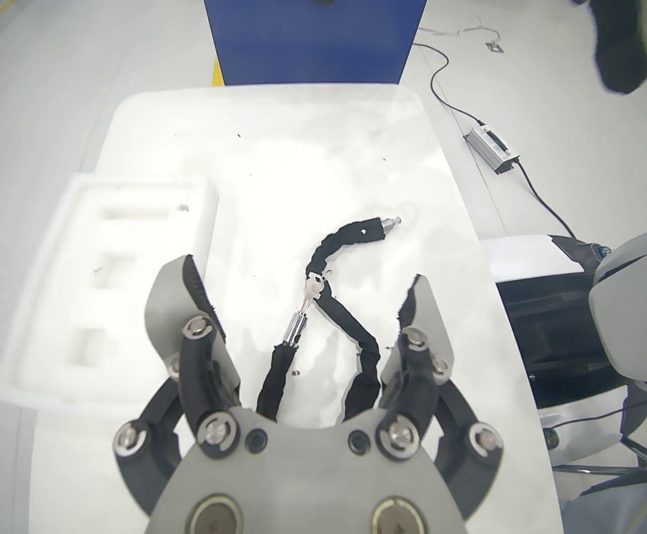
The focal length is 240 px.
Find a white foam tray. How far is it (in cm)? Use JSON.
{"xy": [79, 351], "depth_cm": 24.6}
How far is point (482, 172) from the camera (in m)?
1.215
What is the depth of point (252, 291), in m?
0.315
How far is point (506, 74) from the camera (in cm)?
156.9
